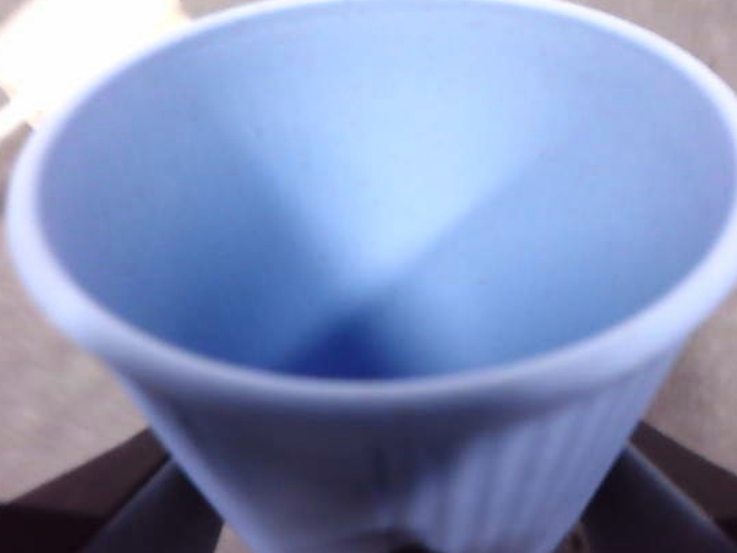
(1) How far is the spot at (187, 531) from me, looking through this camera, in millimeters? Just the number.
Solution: 116
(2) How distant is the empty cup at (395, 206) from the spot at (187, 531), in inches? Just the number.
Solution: 2.8
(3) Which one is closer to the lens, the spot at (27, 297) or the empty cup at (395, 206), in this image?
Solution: empty cup at (395, 206)
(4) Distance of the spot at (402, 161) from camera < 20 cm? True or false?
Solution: true
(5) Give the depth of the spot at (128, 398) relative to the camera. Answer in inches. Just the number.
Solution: 7.4
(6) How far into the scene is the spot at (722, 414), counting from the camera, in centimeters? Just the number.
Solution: 16.9
